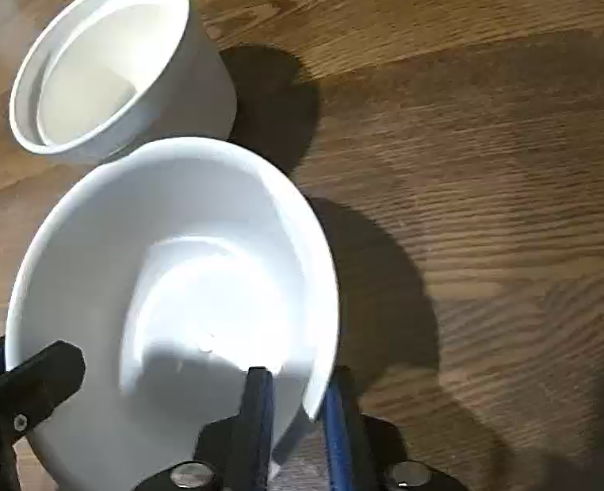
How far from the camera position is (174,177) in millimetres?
160

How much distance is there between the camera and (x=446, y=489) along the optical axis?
2.95 inches

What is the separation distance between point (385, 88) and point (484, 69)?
0.042 meters

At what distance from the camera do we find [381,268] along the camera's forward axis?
16.7 cm

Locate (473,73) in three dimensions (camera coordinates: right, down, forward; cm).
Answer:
(6.9, -7.0, 18.0)

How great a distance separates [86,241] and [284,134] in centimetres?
8.9

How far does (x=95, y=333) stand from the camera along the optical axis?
171 millimetres

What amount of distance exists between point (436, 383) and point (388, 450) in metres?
0.064

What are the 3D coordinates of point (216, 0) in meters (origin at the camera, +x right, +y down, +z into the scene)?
(-0.045, -0.132, 0.237)

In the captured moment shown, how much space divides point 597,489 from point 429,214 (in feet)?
0.368

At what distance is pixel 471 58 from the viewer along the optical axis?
0.183 m

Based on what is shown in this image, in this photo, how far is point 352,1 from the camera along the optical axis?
0.689 ft

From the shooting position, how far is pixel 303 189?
0.608 feet

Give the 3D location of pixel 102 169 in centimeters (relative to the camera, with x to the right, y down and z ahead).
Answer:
(-6.8, -2.6, 15.6)

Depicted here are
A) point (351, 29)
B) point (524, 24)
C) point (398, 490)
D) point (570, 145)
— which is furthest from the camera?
point (351, 29)

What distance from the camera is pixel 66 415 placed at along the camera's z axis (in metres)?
0.148

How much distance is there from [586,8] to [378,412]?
0.194 metres

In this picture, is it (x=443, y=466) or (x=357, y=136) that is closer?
(x=443, y=466)

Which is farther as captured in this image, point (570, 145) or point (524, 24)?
point (524, 24)

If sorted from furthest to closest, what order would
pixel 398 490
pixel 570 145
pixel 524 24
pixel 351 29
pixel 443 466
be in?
pixel 351 29 → pixel 524 24 → pixel 570 145 → pixel 443 466 → pixel 398 490

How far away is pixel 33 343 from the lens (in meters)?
0.149

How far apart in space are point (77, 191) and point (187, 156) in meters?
0.043

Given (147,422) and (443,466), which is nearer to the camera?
(443,466)
